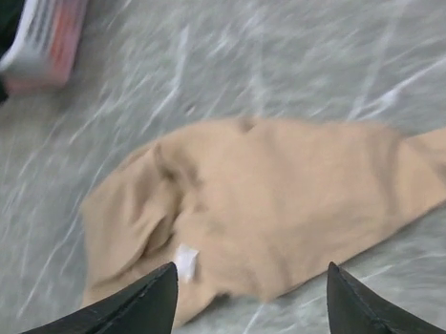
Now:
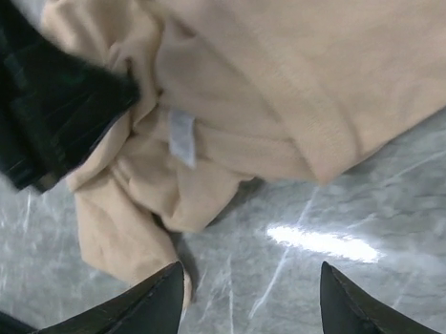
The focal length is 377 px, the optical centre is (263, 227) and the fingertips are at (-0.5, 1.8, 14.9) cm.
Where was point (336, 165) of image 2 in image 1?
[274, 291]
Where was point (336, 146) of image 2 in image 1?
[276, 280]
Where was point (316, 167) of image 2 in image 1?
[263, 291]
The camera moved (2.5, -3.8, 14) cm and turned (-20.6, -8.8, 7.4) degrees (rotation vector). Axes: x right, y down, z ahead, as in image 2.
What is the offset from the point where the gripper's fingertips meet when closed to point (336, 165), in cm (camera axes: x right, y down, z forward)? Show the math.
Same point in image 1: (274, 291)
Lens distortion: small
Corrected for the turn = (274, 291) rotated by (20.6, 8.8, -7.4) degrees = (333, 148)
Disparity in y = 148 − 165 = -17 px
Pixels from centre = 148 − 227 = -79 px
Depth = (focal length × move down − pixels from centre × move ahead) / disparity = (377 × (-3.8) − (-79) × 14) / (-17) = (-1432.6 − (-1106)) / (-17) = -326.6 / (-17) = 19.2 cm
Right of the camera = (x − centre x) × depth / focal length = (336 − 263) × 19.2 / 377 = 3.7 cm
Down from the camera = (y − centre y) × depth / focal length = (165 − 227) × 19.2 / 377 = -3.2 cm
Offset = (right, down, depth) − fingertips = (3.7, -3.2, 19.2) − (-0.5, 1.8, 14.9) = (4.2, -5.0, 4.3) cm
Would the fingertips close on that exact spot? no
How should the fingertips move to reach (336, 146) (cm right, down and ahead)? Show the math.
Same point in image 1: (276, 280)
Lens distortion: small, but the shift is too small to rely on once the turn is undone
Depth ≈ 17.8 cm
Right of the camera = (x − centre x) × depth / focal length = (336 − 263) × 17.8 / 377 = 3.4 cm
Down from the camera = (y − centre y) × depth / focal length = (146 − 227) × 17.8 / 377 = -3.8 cm
Offset = (right, down, depth) − fingertips = (3.4, -3.8, 17.8) − (-0.5, 1.8, 14.9) = (3.9, -5.6, 2.9) cm
Would the fingertips close on that exact spot? no
